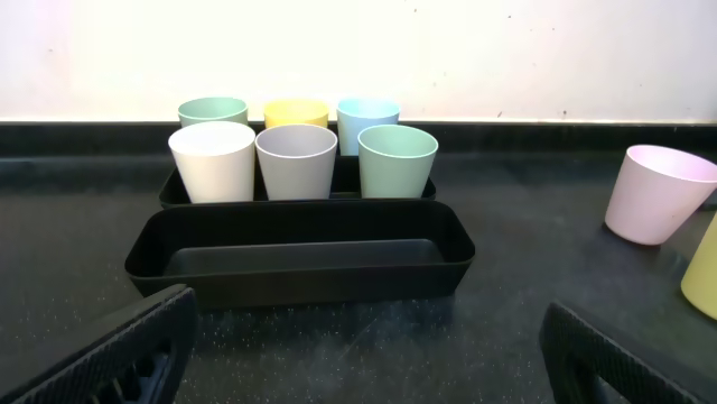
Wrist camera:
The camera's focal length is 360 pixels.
I want to know how far the tray is from the camera. Round it.
Answer: Approximately 0.26 m
Let me know the depth of the pink cup. Round it.
Answer: Approximately 0.33 m
What is the true length of the tray, not its size in pixels? Round it.
Answer: Approximately 0.26 m
Estimate the real-world distance between the pink cup located at x=658, y=193 and the tray located at x=298, y=279. Round it.
Answer: Approximately 0.34 m
